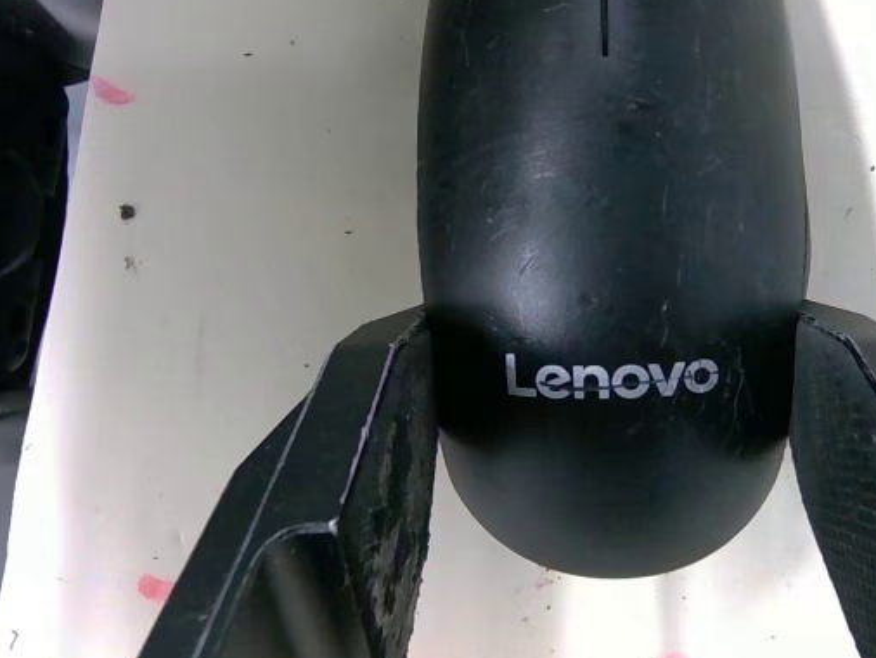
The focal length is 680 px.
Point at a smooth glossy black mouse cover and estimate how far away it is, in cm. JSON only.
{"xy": [613, 213], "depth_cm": 8.3}
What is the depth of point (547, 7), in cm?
9.2
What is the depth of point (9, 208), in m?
0.26
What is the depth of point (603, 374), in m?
0.08
